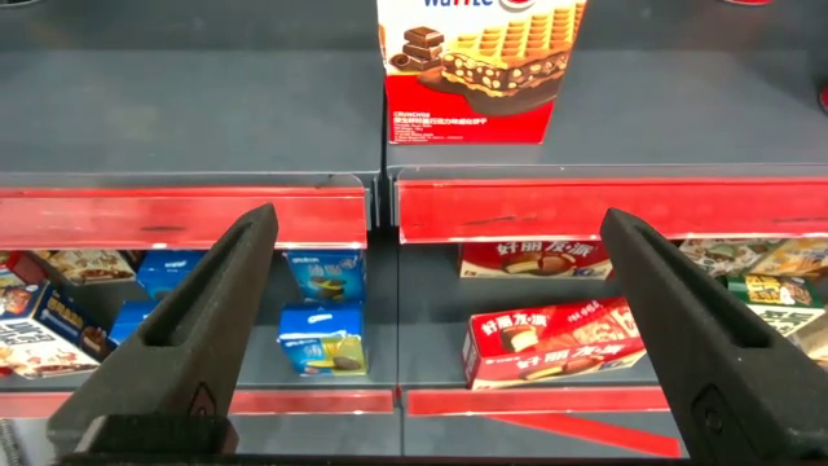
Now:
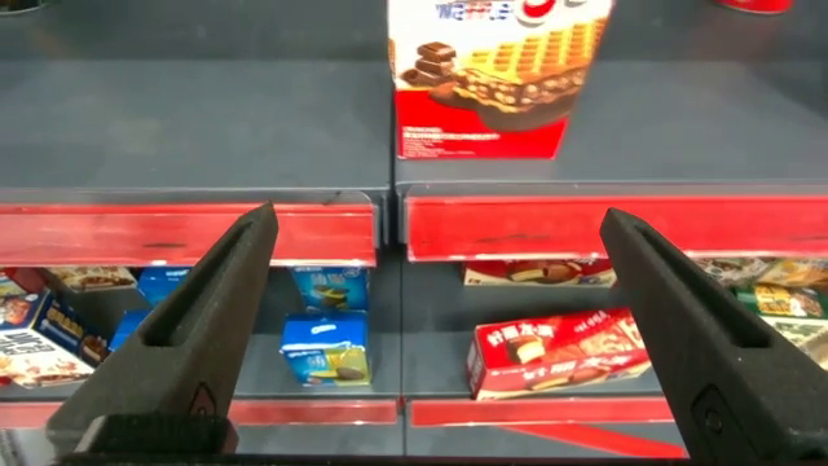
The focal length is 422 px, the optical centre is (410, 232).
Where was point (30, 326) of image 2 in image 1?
[30, 316]
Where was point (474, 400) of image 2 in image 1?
[469, 390]
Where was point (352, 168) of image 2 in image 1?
[345, 153]
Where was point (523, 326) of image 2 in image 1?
[517, 316]
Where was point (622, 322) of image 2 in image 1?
[615, 312]
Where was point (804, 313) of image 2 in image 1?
[793, 302]
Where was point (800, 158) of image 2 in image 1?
[781, 142]
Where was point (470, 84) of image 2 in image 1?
[457, 69]
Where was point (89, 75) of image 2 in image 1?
[88, 65]
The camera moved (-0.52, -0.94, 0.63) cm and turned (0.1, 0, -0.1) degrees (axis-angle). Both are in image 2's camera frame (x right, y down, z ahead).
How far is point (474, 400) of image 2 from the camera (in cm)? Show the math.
Same point in image 1: (469, 390)
Lens distortion: small
Corrected for the turn = (469, 390) rotated by (-0.1, 0, 0.1) degrees = (469, 391)
Disparity in y = 391 - 400 = -9 px, too small to triangulate
Depth by eye: about 52.3 cm
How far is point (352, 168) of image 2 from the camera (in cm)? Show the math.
Same point in image 1: (345, 153)
Lens distortion: small
Corrected for the turn = (345, 153) rotated by (-0.1, 0, 0.1) degrees = (345, 154)
Disparity in y = 154 - 168 = -14 px
Pixels from centre = 154 - 232 = -78 px
Depth = (focal length * move down - pixels from centre * move ahead) / disparity = (422 * (-0.94) - (-78) * 0.63) / (-14) = (-396.68 - (-49.14)) / (-14) = -347.54 / (-14) = 24.8 cm
